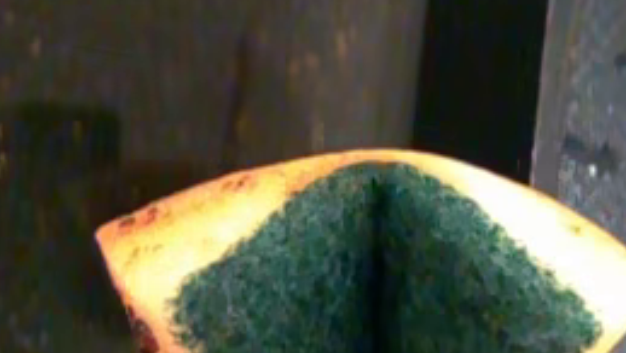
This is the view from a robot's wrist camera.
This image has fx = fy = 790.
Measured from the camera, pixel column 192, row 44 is 16.2 cm away.
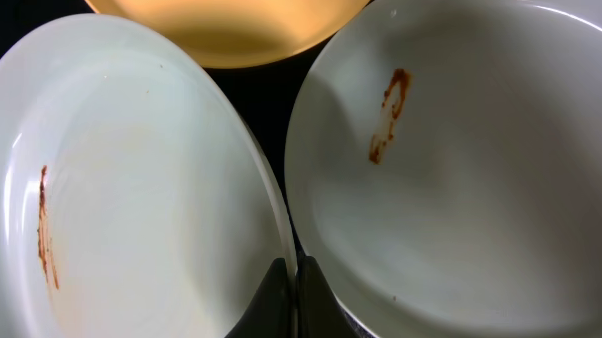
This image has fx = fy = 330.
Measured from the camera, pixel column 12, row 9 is 17.6 cm away.
